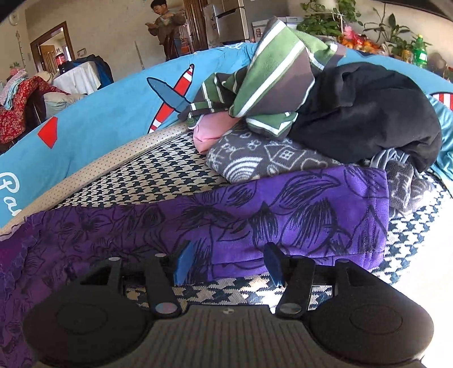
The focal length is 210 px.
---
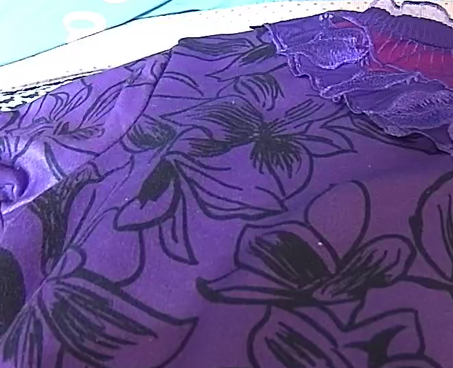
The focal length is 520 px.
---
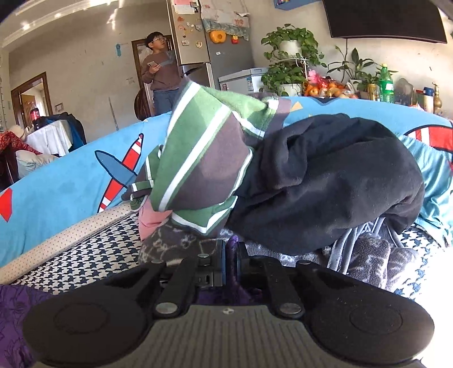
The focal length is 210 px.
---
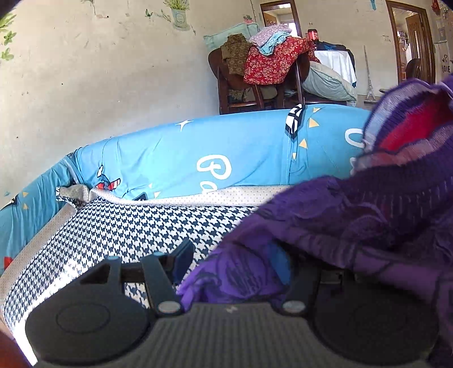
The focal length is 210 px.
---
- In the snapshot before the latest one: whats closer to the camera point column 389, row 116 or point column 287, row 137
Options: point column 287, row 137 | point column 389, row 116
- point column 287, row 137
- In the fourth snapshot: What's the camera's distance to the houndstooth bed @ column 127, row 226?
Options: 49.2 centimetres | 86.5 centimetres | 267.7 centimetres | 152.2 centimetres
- 49.2 centimetres
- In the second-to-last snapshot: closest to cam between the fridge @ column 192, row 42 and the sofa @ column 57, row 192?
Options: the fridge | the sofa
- the sofa
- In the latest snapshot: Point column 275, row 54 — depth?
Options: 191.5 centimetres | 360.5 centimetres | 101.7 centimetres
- 101.7 centimetres
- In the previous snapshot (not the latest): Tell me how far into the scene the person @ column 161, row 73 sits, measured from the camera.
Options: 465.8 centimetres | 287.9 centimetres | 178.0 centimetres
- 178.0 centimetres
